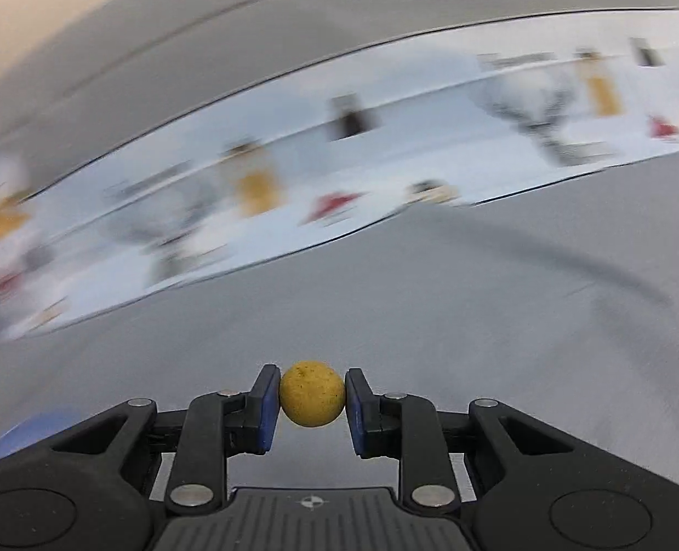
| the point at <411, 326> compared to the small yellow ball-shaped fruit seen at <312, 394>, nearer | The small yellow ball-shaped fruit seen at <312, 394> |
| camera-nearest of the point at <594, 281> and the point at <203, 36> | The point at <594, 281> |
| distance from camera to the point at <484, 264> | 0.40 meters |
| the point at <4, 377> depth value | 0.42 meters |
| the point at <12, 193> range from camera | 0.51 meters |
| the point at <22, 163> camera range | 0.52 meters |
